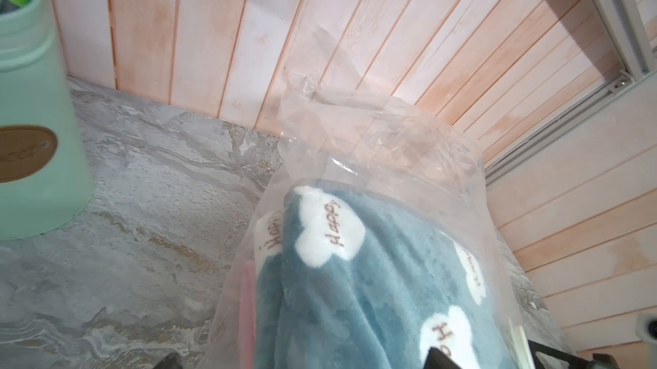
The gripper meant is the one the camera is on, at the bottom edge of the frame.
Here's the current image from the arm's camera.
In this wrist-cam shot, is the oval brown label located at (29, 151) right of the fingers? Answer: no
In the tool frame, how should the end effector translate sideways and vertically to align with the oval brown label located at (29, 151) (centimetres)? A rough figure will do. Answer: left: 18 cm; up: 5 cm
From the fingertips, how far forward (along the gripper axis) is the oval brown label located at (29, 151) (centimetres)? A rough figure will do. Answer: 10 cm
